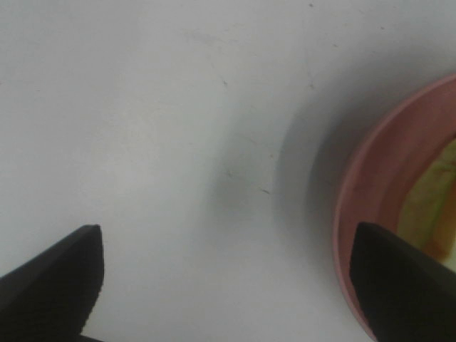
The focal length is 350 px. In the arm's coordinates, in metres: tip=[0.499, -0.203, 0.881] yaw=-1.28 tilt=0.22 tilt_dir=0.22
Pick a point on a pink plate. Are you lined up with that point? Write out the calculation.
Pink plate: pixel (402, 144)
Where the gripper would land: (220, 173)
Gap right in the picture ≈ 0.122 m
Gap up in the picture ≈ 0.023 m
Picture right, in the arm's axes = (cos(yaw), sin(yaw)) = (cos(-1.28), sin(-1.28)) = (0.287, -0.958)
Picture up, in the arm's axes = (-sin(yaw), cos(yaw)) = (0.958, 0.287)
Move = gap right * picture right + gap up * picture up = 0.122 * (0.287, -0.958) + 0.023 * (0.958, 0.287) = (0.057, -0.110) m
New position = tip + move = (0.499, -0.203) + (0.057, -0.110) = (0.556, -0.313) m
Distance to move = sqrt(0.057^2 + (-0.110)^2) = 0.124 m
Lined up (within 0.02 m)? 0.124 >= 0.02, so no
